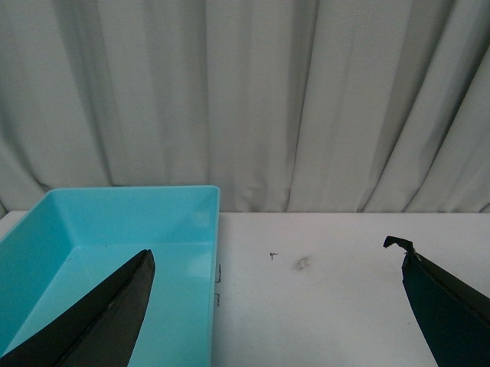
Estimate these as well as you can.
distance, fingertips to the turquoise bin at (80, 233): 17.7 inches
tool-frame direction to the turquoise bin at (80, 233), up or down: down
